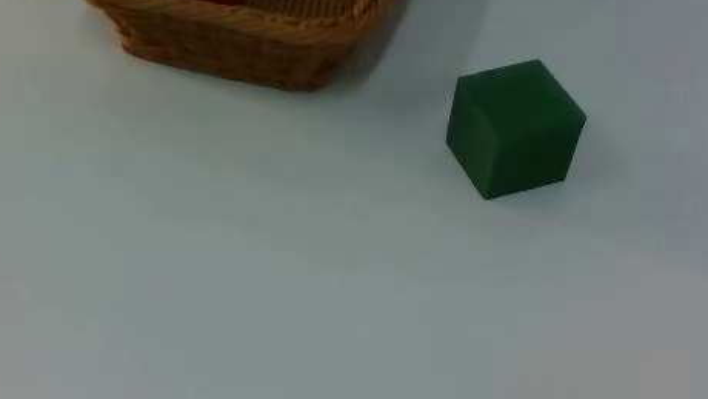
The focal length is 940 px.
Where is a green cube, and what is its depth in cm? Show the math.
Pixel: (514, 128)
Edges: (448, 144), (582, 111)
Size in the image = sqrt((582 - 448)^2 + (144 - 111)^2) = 138 px
Real size ≈ 7.5 cm
Depth = focal length * real size / size in the image = 940 * 7.5 / 138 = 51.1 cm
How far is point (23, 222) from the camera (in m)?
0.52
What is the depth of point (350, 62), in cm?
59.4
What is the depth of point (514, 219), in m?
0.51
